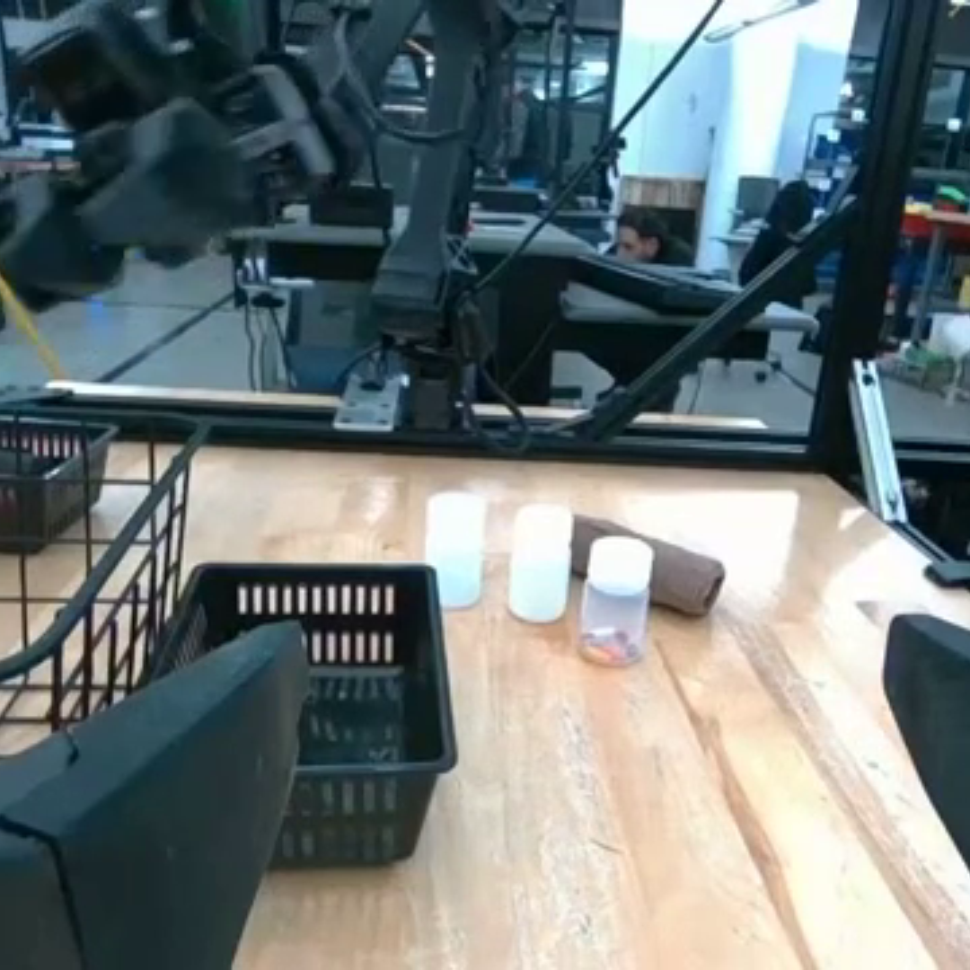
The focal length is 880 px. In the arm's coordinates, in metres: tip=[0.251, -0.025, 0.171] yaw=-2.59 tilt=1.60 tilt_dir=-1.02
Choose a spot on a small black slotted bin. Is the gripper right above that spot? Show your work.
Small black slotted bin: at (327, 704)
Where the gripper would land: below the image
Error right in the image: about -0.086 m
Error up in the image: about 0.255 m
Image right, in the arm's axes = (cos(yaw), sin(yaw)) = (cos(-2.59), sin(-2.59)) = (-0.852, -0.524)
Image up, in the arm's axes = (-sin(yaw), cos(yaw)) = (0.524, -0.852)
Move = error right * image right + error up * image up = -0.086 * (-0.852, -0.524) + 0.255 * (0.524, -0.852) = (0.207, -0.172) m
New position = tip + move = (0.251, -0.025) + (0.207, -0.172) = (0.458, -0.197) m
Length of the move = sqrt(0.207^2 + (-0.172)^2) = 0.269 m
Lined up (within 0.02 m)? 0.269 >= 0.02, so no
